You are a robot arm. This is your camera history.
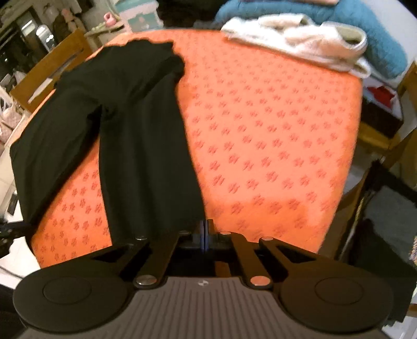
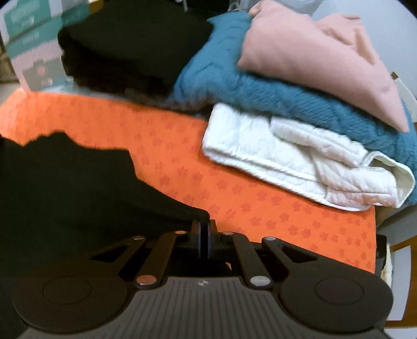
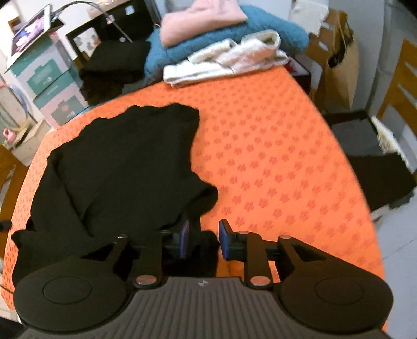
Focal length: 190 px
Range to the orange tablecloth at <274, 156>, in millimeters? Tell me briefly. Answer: 260 millimeters.
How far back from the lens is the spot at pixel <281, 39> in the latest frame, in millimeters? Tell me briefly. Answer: Close to 330 millimeters.
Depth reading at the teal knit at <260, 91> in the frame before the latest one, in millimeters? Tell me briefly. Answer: 173 millimeters or so.
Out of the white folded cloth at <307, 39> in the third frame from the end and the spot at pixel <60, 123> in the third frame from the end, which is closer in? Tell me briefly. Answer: Going with the white folded cloth at <307, 39> in the third frame from the end.
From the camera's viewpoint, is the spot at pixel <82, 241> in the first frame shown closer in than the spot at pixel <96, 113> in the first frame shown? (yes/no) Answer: Yes.
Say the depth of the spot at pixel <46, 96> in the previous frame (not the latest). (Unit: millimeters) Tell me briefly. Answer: 265 millimeters from the camera.
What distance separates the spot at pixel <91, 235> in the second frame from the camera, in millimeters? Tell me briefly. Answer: Approximately 151 millimeters.
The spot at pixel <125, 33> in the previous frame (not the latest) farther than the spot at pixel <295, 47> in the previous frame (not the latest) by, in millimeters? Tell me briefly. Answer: Something like 36 millimeters.
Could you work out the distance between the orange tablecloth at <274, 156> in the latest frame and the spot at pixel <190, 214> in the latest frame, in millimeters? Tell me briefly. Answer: 140 millimeters or so.
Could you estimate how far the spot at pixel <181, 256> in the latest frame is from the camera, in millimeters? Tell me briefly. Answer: Close to 93 millimeters.
